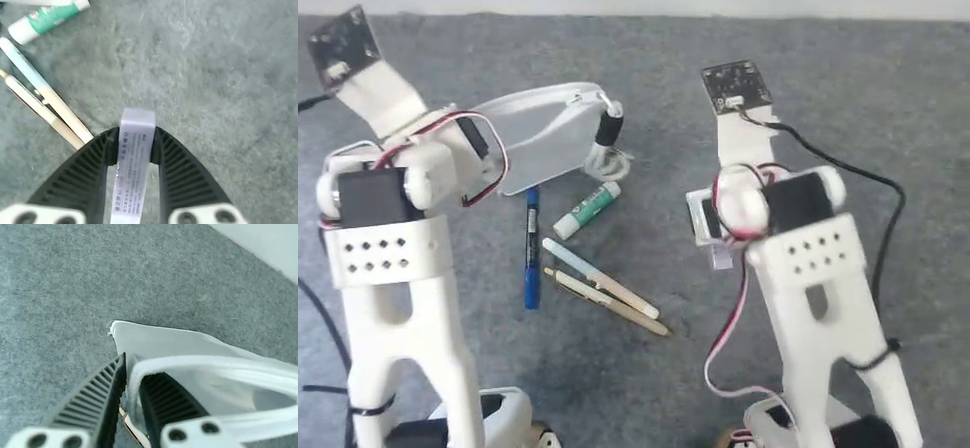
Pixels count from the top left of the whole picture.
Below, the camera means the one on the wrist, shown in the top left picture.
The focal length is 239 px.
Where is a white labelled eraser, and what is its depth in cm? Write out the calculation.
Pixel: (131, 176)
Endpoints: (117, 165), (147, 168)
Size in pixels = √((147 − 117)² + (168 − 165)²) = 30 px
Physical size ≈ 1.6 cm
Distance = focal length × physical size ÷ size in pixels = 239 × 1.6 ÷ 30 = 12.7 cm
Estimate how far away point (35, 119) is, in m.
0.263
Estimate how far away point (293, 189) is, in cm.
25.1
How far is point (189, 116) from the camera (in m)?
0.254
